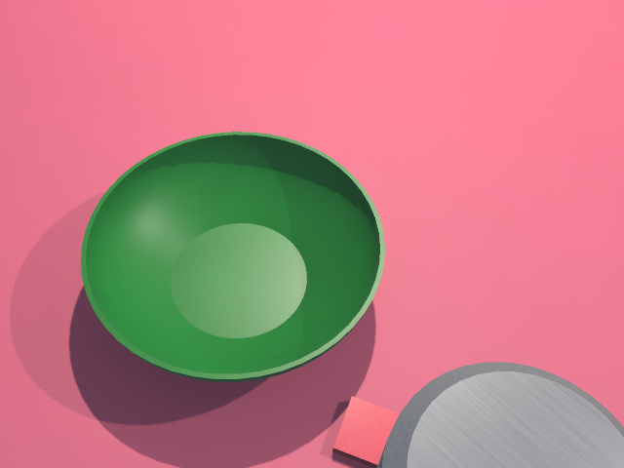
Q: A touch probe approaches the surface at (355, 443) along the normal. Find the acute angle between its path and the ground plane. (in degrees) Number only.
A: 90
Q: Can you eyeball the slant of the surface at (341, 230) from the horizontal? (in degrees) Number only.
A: 40
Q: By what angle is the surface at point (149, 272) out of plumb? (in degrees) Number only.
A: 58
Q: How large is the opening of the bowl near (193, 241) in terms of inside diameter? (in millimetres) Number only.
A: 122
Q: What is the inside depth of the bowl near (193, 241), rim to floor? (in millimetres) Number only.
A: 30
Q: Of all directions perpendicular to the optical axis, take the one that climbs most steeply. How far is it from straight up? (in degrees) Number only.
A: 54
